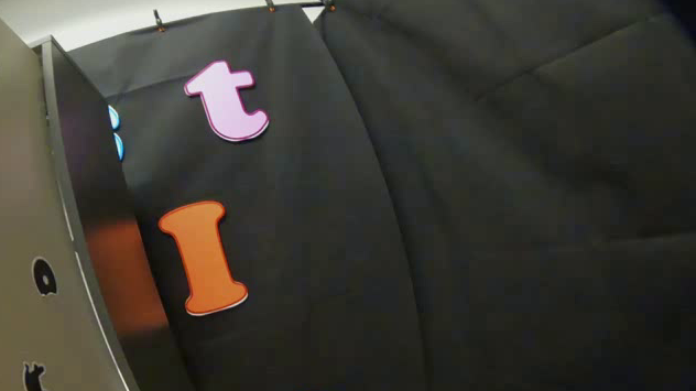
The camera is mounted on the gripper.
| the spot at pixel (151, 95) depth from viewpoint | 0.833 meters |
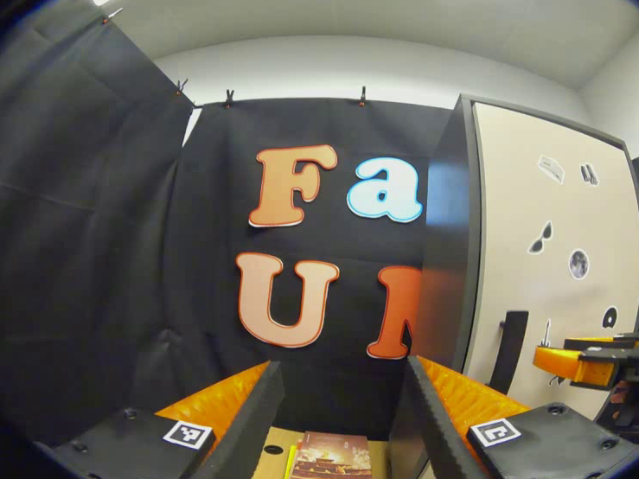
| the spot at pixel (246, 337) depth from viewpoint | 0.798 meters |
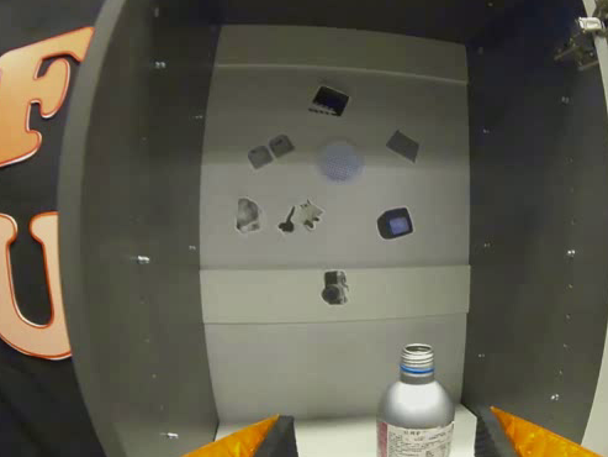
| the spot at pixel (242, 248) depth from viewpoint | 0.485 meters |
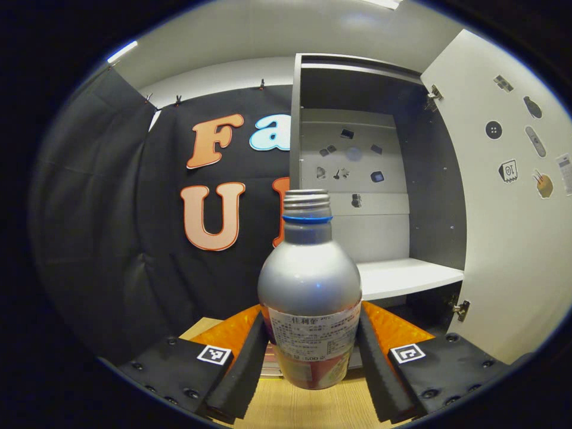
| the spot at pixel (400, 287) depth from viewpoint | 0.258 meters |
